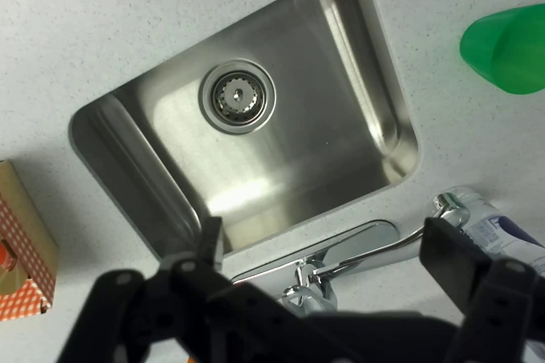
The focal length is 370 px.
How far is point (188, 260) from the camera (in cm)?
11.7
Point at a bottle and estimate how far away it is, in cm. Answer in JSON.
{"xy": [490, 228], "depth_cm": 41.1}
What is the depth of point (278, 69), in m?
0.57
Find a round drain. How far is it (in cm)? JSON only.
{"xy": [237, 89], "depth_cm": 58.7}
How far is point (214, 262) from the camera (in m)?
0.13
